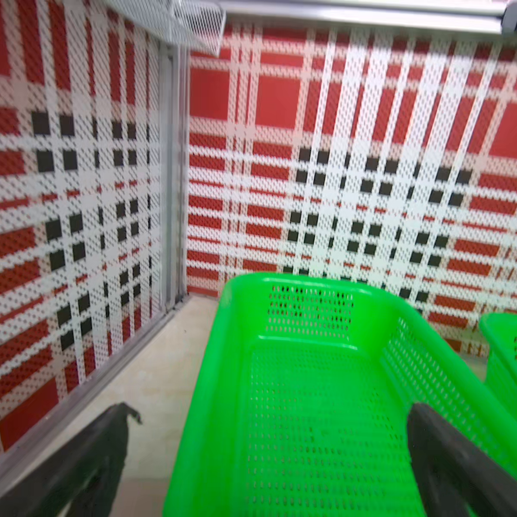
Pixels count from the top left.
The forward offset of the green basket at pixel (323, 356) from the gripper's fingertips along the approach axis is 26cm.
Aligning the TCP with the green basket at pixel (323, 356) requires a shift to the right.
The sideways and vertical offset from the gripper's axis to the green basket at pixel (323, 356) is 9cm to the right and 23cm down.
